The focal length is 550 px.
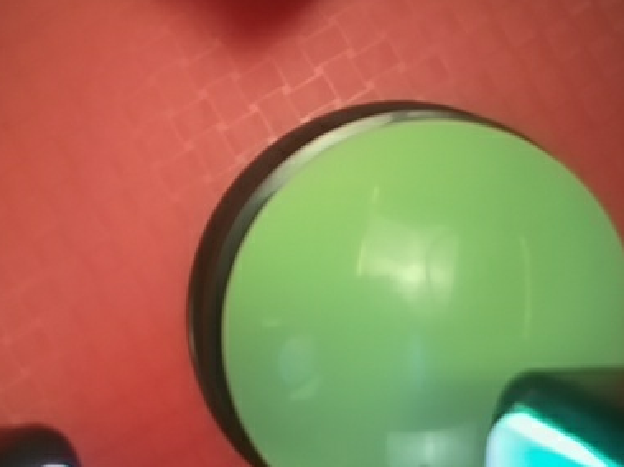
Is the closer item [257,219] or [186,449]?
[257,219]

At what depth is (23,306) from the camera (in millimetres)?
115

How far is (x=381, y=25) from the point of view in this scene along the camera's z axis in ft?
0.406

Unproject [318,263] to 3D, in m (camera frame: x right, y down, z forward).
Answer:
(0.001, 0.005, 0.087)

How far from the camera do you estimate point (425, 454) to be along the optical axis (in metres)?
0.087

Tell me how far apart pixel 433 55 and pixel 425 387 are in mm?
76

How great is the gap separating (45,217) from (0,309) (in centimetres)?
2.3

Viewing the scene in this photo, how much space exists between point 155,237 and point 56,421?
0.154 ft

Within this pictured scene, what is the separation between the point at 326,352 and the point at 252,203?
0.093ft

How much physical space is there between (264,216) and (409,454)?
0.149 ft

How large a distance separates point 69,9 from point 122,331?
72 millimetres

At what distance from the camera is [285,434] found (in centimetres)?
8.6

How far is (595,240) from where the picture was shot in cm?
9.1

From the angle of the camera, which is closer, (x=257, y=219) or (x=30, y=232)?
(x=257, y=219)

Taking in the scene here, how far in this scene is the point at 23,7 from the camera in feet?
0.384

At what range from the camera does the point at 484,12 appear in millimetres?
126

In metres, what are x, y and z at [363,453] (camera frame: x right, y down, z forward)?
(0.008, 0.036, 0.086)

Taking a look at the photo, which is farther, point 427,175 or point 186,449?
point 186,449

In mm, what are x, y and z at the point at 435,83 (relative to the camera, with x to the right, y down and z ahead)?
(28, -34, 125)

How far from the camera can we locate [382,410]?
87mm

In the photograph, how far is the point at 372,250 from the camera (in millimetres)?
87
